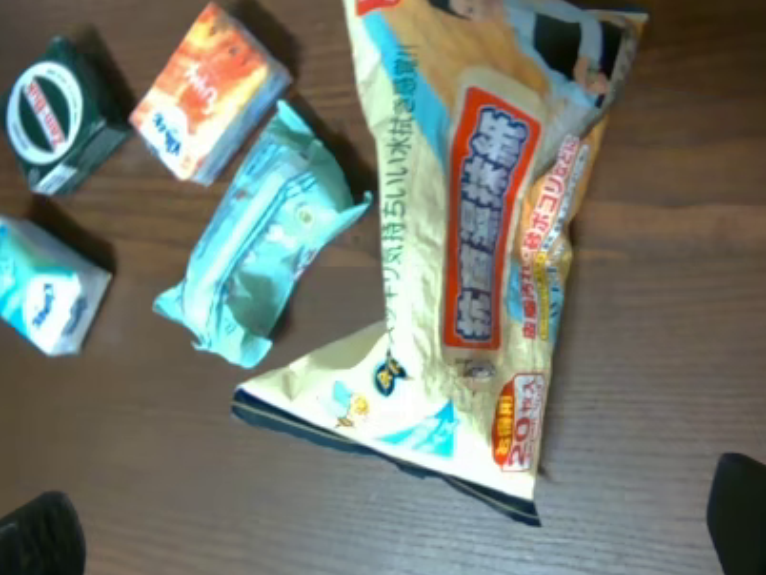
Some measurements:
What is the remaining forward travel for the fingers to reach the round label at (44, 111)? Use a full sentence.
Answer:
The remaining forward travel before the fingers are even with the round label at (44, 111) is 28.1 cm.
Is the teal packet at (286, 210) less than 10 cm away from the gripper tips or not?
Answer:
no
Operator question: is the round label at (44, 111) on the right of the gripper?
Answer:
no
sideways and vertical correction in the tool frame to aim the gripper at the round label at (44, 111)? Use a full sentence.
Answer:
To center the round label at (44, 111) on the tool axis, the gripper moves 18.5 cm to the left and 2.6 cm up.
